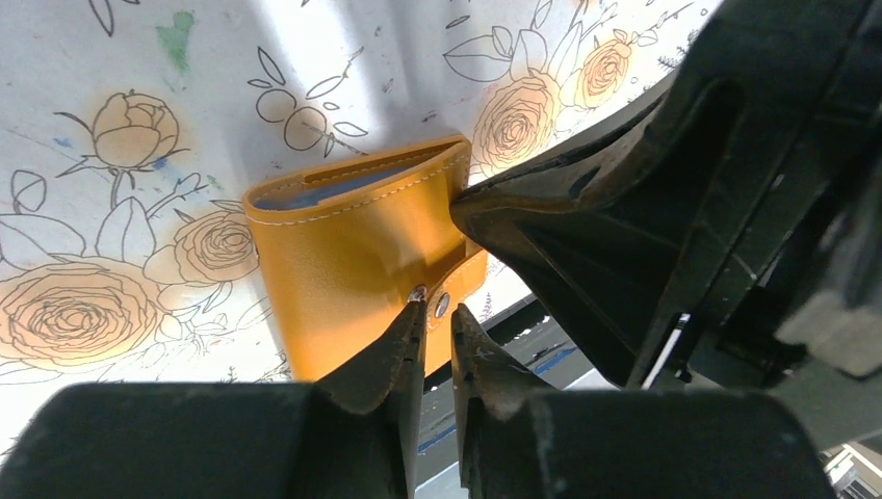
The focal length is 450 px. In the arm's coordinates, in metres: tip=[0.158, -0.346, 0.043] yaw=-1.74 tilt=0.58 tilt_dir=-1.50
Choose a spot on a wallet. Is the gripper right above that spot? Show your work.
Wallet: pixel (362, 246)
Where the gripper would land: (416, 284)
Offset right in the picture ≈ -0.018 m
Offset up in the picture ≈ 0.027 m
Picture right, in the arm's axes = (cos(yaw), sin(yaw)) = (cos(-1.74), sin(-1.74)) = (-0.168, -0.986)
Picture up, in the arm's axes = (-sin(yaw), cos(yaw)) = (0.986, -0.168)
Move = offset right * picture right + offset up * picture up = -0.018 * (-0.168, -0.986) + 0.027 * (0.986, -0.168) = (0.030, 0.013) m
New position = tip + move = (0.158, -0.346) + (0.030, 0.013) = (0.188, -0.333) m
Length of the move = sqrt(0.030^2 + 0.013^2) = 0.033 m
Lined up (within 0.02 m)? 0.033 >= 0.02, so no
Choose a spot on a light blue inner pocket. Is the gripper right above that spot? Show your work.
Light blue inner pocket: pixel (307, 198)
Where the gripper would land: (416, 284)
Offset right in the picture ≈ -0.027 m
Offset up in the picture ≈ 0.042 m
Picture right, in the arm's axes = (cos(yaw), sin(yaw)) = (cos(-1.74), sin(-1.74)) = (-0.168, -0.986)
Picture up, in the arm's axes = (-sin(yaw), cos(yaw)) = (0.986, -0.168)
Move = offset right * picture right + offset up * picture up = -0.027 * (-0.168, -0.986) + 0.042 * (0.986, -0.168) = (0.046, 0.020) m
New position = tip + move = (0.158, -0.346) + (0.046, 0.020) = (0.204, -0.326) m
Length of the move = sqrt(0.046^2 + 0.020^2) = 0.050 m
Lined up (within 0.02 m)? 0.050 >= 0.02, so no
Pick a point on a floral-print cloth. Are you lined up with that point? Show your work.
Floral-print cloth: pixel (176, 99)
Where the gripper would land: (416, 284)
Offset right in the picture ≈ -0.049 m
Offset up in the picture ≈ 0.072 m
Picture right, in the arm's axes = (cos(yaw), sin(yaw)) = (cos(-1.74), sin(-1.74)) = (-0.168, -0.986)
Picture up, in the arm's axes = (-sin(yaw), cos(yaw)) = (0.986, -0.168)
Move = offset right * picture right + offset up * picture up = -0.049 * (-0.168, -0.986) + 0.072 * (0.986, -0.168) = (0.079, 0.036) m
New position = tip + move = (0.158, -0.346) + (0.079, 0.036) = (0.237, -0.310) m
Length of the move = sqrt(0.079^2 + 0.036^2) = 0.087 m
Lined up (within 0.02 m)? 0.087 >= 0.02, so no
